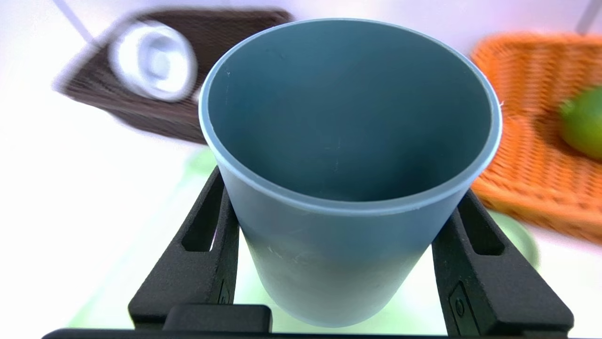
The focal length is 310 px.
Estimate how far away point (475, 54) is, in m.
0.30
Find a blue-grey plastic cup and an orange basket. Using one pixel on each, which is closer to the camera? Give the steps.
Blue-grey plastic cup: at (350, 113), depth ≈ 12.3 cm
Orange basket: at (521, 187), depth ≈ 21.6 cm
Comparison: 12.3 < 21.6
Answer: blue-grey plastic cup
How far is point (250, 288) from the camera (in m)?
0.29
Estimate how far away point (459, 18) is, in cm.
31.5
